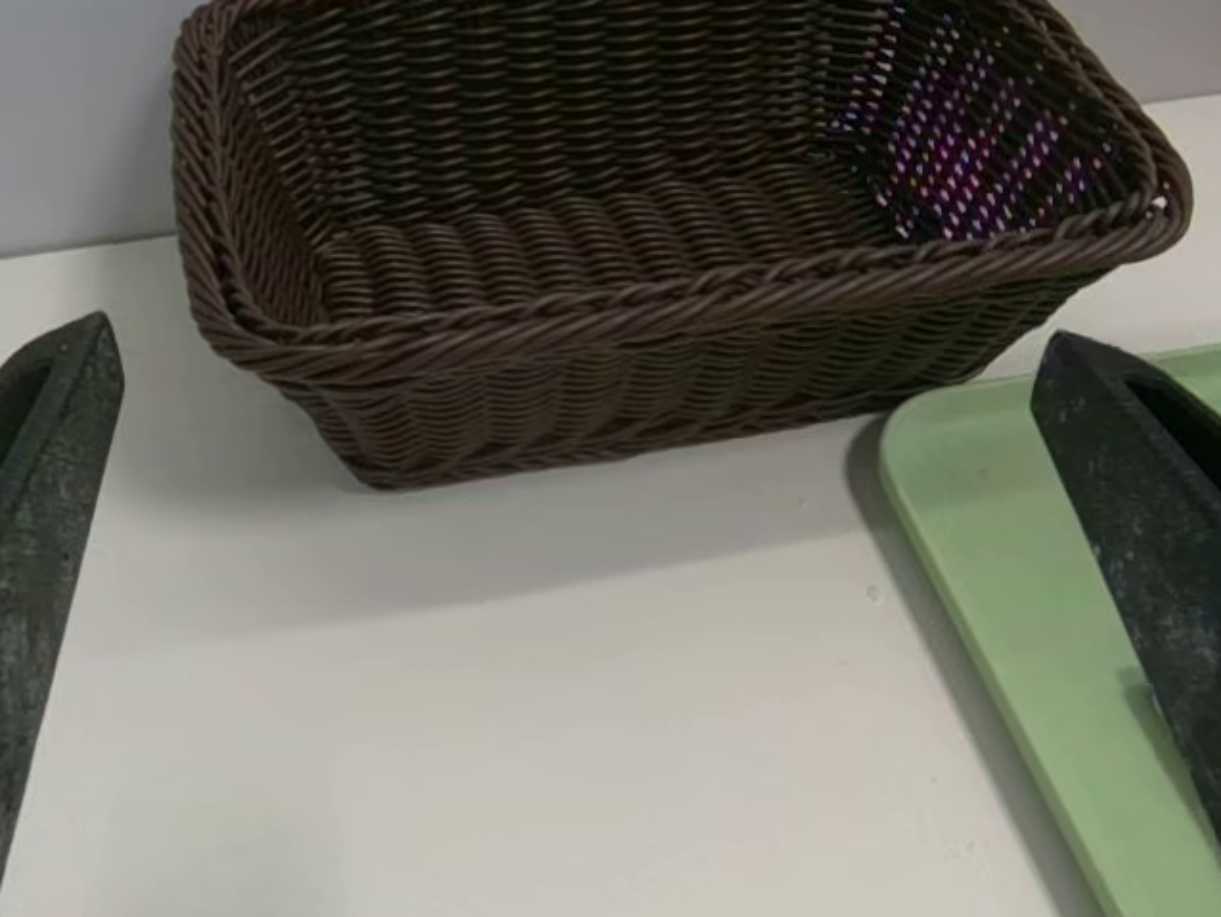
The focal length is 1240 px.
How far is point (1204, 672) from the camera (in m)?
0.095
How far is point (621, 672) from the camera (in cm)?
36.7
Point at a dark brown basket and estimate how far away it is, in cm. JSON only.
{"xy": [674, 180], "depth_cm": 51.5}
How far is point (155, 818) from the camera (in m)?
0.342
